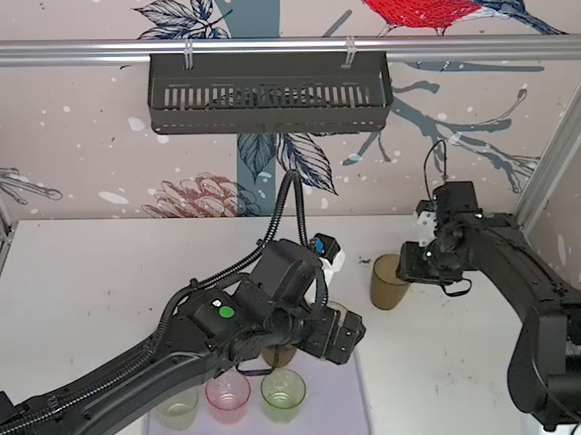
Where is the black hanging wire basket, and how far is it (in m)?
(348, 92), 0.952 m
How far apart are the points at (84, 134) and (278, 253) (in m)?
0.675
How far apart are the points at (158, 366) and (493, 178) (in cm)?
97.9
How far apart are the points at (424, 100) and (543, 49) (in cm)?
20.5
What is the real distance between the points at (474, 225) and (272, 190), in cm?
53.7
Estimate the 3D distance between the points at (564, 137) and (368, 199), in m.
0.394
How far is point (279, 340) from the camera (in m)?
0.636
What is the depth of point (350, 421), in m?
0.920
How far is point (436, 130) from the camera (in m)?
1.104
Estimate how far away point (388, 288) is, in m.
1.029
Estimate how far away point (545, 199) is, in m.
1.182
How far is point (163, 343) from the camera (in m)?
0.517
